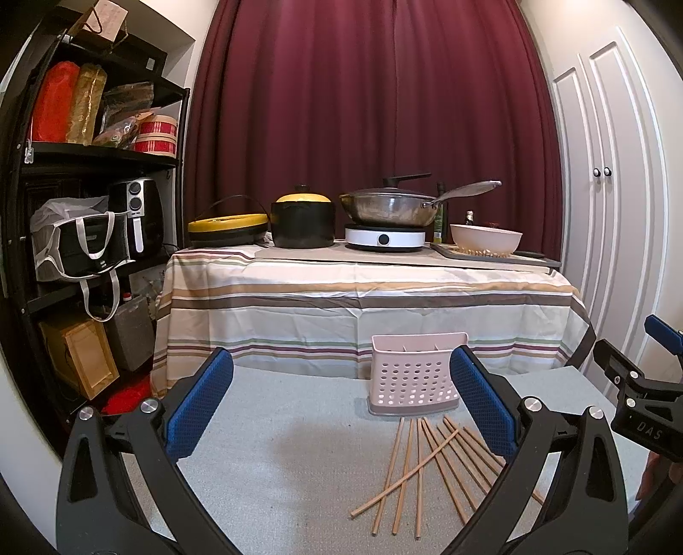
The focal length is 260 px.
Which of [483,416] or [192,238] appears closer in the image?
[483,416]

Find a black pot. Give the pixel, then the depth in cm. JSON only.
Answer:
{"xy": [303, 222], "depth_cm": 78.9}

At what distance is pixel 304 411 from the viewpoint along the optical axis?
0.46 m

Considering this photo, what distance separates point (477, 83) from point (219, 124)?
123.3cm

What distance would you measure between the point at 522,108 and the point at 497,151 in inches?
10.41

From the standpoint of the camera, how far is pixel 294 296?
2.127 ft

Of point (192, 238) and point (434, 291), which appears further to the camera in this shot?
point (192, 238)

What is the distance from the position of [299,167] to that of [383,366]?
976 mm

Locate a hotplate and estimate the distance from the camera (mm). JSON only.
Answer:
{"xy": [402, 239], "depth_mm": 717}

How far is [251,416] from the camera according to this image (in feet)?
1.41

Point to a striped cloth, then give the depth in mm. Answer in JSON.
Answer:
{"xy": [368, 307], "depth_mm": 628}

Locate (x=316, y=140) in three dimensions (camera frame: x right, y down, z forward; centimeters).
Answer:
(-11.3, -61.0, 107.4)

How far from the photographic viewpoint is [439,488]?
0.27 meters

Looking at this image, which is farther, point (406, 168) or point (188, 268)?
point (406, 168)

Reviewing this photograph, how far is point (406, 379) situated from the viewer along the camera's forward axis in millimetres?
427

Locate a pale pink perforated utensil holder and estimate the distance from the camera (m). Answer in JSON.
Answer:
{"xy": [413, 375], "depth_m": 0.423}

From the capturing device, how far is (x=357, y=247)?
0.81m

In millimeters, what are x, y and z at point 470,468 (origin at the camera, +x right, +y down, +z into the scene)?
(202, 303, 293)

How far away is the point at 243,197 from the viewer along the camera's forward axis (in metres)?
1.13

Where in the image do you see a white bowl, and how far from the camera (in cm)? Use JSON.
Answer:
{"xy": [486, 240], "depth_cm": 64.0}

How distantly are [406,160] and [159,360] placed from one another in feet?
4.01

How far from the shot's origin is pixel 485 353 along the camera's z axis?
24.19 inches
